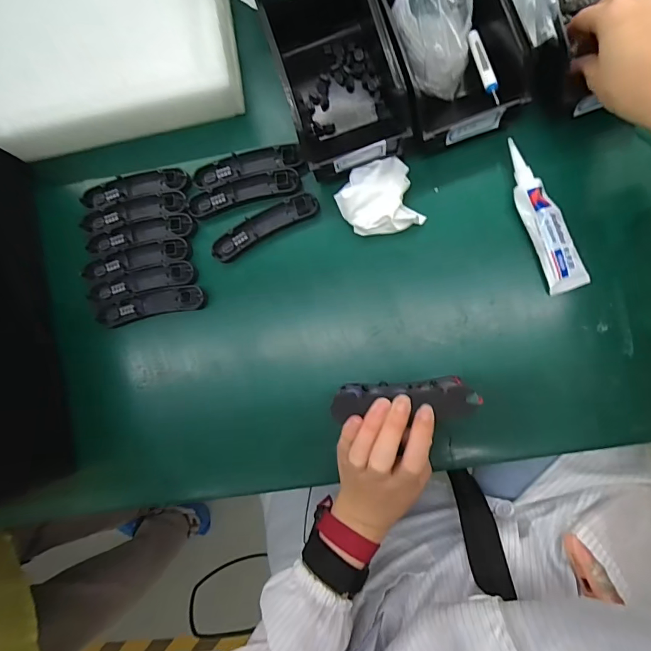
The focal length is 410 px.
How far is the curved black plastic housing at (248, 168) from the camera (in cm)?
44.1
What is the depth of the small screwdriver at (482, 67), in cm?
38.5
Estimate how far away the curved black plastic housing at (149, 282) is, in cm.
44.2
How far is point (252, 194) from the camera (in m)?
0.429
